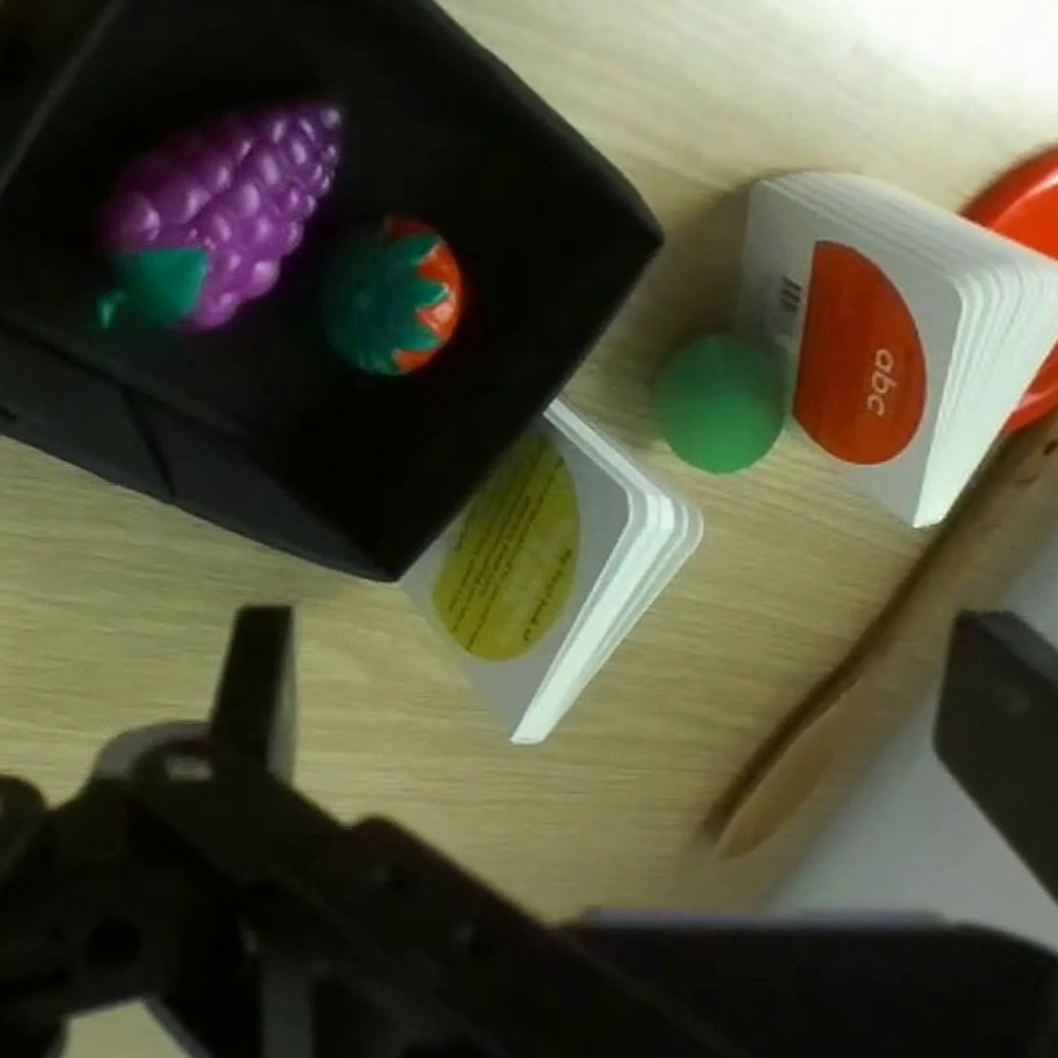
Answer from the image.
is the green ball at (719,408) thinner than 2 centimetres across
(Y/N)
N

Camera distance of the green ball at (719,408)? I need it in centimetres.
approximately 44.1 centimetres

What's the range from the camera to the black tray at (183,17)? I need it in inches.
approximately 12.4 inches

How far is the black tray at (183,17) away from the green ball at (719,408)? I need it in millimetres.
approximately 234 millimetres

